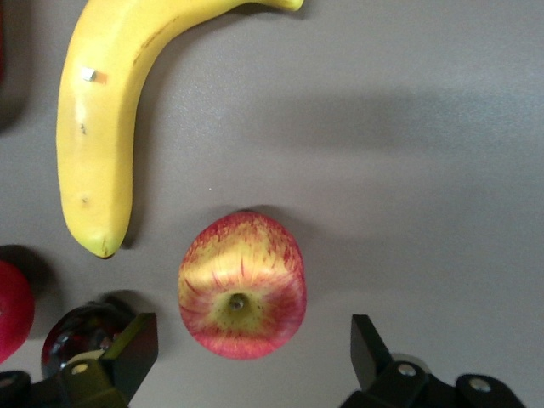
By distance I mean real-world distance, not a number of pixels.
Question: Checking: how far is point (336, 197) from point (325, 48)? Answer in a sentence.
Answer: Point (336, 197) and point (325, 48) are 87 mm apart.

Question: 72 mm: is point (376, 380) farther than that from the camera? Return a boolean.
Answer: true

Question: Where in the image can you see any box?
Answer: I don't see the box anywhere in the frame.

